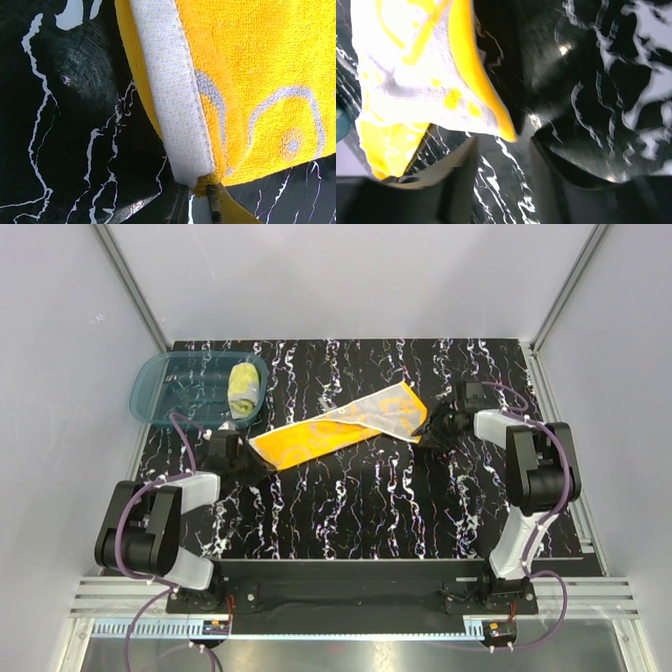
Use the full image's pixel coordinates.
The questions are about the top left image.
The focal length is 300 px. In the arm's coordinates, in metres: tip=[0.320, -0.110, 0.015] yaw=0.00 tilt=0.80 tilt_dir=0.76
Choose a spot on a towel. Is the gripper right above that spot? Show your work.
Towel: pixel (284, 72)
Where the gripper would land: (187, 177)
Gap right in the image ≈ 0.060 m
Gap up in the image ≈ 0.050 m
Image right, in the arm's axes = (cos(yaw), sin(yaw)) = (cos(0.00), sin(0.00)) = (1.000, 0.000)
Image up, in the arm's axes = (-sin(yaw), cos(yaw)) = (0.000, 1.000)
Move = gap right × image right + gap up × image up = 0.060 × (1.000, 0.000) + 0.050 × (0.000, 1.000) = (0.060, 0.050) m
Goal = tip + move = (0.320, -0.110) + (0.060, 0.050) = (0.380, -0.060) m
Length of the move = √(0.060² + 0.050²) = 0.078 m
Lined up (within 0.02 m)? 0.078 ≥ 0.02, so no
